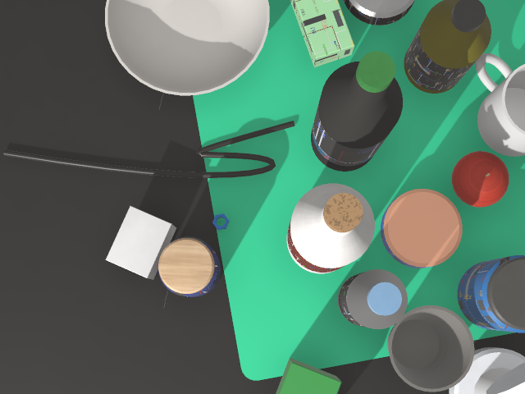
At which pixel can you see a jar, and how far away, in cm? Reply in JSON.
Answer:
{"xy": [189, 267], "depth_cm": 91.2}

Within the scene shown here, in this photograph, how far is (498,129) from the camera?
95.8 cm

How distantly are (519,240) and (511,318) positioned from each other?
0.171 metres

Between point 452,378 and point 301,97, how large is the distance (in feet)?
1.151

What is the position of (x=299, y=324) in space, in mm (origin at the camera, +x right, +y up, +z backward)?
(41, -140, -999)

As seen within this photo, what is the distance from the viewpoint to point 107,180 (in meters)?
1.020

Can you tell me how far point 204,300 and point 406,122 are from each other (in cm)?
30.2

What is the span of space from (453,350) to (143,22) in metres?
0.497

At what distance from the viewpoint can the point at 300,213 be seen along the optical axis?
0.811 meters

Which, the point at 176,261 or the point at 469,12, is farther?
the point at 176,261

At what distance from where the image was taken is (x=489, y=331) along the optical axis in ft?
3.272

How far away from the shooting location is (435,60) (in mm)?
913

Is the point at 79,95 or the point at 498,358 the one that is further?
the point at 79,95

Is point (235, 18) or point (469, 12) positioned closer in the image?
point (469, 12)

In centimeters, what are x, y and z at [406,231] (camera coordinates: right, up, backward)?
(15.4, -3.7, -97.6)

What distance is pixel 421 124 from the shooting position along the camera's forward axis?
1025 millimetres

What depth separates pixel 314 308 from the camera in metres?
1.001

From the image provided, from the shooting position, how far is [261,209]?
3.327 feet

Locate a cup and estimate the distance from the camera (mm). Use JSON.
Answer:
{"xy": [431, 348], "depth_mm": 991}
